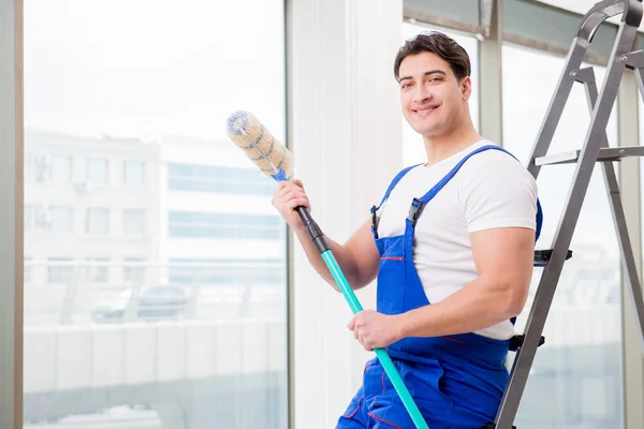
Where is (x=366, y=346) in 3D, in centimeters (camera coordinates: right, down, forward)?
(9, 27, 147)

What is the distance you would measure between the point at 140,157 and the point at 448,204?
3.73 ft

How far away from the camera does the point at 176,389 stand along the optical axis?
2318 mm

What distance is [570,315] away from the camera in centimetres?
347

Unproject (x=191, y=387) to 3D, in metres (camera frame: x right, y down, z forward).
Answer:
(-0.42, 0.56, 2.35)

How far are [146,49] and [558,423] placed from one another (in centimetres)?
254

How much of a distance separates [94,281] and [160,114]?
0.57 m

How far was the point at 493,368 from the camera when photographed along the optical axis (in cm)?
156

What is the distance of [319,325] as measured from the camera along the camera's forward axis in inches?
96.4

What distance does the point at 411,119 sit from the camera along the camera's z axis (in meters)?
1.67

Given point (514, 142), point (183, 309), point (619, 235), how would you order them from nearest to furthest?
point (619, 235)
point (183, 309)
point (514, 142)

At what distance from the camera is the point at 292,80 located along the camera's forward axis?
258 cm

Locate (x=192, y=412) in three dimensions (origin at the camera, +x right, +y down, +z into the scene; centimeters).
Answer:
(-42, 65, 236)

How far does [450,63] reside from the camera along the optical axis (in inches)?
64.4

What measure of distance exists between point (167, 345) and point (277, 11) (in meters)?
1.23

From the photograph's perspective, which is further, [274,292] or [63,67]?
[274,292]

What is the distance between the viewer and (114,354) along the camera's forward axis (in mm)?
2189

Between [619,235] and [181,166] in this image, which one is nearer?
[619,235]

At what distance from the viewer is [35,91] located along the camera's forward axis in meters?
2.07

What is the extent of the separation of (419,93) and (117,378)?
4.18ft

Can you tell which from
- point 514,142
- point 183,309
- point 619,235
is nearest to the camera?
point 619,235

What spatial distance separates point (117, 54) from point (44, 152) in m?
0.39
